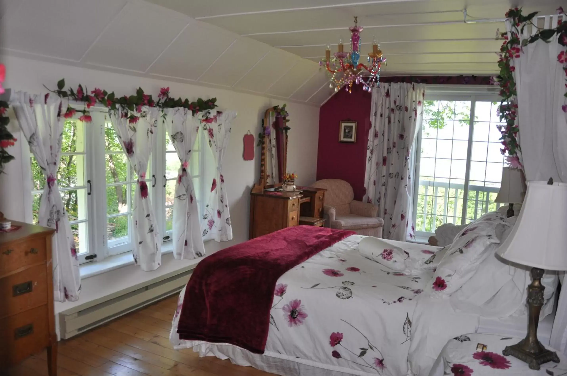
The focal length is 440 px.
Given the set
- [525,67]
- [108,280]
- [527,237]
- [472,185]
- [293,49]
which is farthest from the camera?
[472,185]

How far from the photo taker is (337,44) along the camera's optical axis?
4090 millimetres

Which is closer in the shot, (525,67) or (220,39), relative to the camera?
(525,67)

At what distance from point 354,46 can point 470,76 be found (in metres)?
3.13

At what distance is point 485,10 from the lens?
2906mm

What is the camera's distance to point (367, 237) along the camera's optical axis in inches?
136

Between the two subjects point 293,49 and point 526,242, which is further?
point 293,49

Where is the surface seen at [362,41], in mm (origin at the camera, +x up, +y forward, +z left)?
(1300, 3903, -700)

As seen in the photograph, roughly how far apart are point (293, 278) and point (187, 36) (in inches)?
83.0

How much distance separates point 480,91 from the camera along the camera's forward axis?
574 cm

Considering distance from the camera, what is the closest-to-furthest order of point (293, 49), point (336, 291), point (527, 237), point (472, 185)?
point (527, 237) → point (336, 291) → point (293, 49) → point (472, 185)

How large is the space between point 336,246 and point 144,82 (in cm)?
212

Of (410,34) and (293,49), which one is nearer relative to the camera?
(410,34)

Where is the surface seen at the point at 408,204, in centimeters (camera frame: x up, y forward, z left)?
(-23, 603, -171)

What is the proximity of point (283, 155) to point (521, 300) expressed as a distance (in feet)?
12.1

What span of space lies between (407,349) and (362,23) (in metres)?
2.30

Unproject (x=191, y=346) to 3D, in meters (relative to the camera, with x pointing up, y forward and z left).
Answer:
(-1.08, 3.04, 0.63)

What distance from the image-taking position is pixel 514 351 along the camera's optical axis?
1902 millimetres

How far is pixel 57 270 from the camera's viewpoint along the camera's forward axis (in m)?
3.04

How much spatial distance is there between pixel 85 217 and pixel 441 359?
2.78 m

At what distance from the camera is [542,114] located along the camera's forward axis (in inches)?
84.7

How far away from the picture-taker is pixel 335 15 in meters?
3.15

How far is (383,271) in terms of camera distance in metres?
2.98
